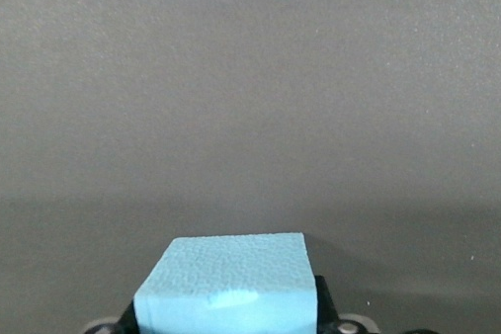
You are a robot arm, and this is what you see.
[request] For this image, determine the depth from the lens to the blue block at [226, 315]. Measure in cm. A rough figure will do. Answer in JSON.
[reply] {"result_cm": 12}
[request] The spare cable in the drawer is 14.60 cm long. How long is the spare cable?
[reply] 14.60 cm
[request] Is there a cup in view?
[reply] No, there is no cup in view.
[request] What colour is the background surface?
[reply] The background surface is grey.
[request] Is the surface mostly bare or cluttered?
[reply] Mostly bare
